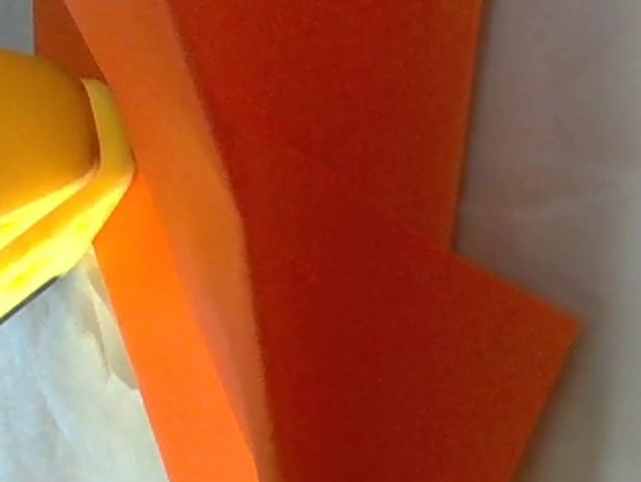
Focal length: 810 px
| farther from camera (the spot at pixel x=192, y=35 vs the spot at pixel x=580, y=17) | The spot at pixel x=192, y=35. |
| the spot at pixel x=521, y=411 / the spot at pixel x=501, y=427 distance | 0.3 cm. |
| 3D dist the spot at pixel x=392, y=391 to the spot at pixel x=513, y=360 | 1.3 cm. |
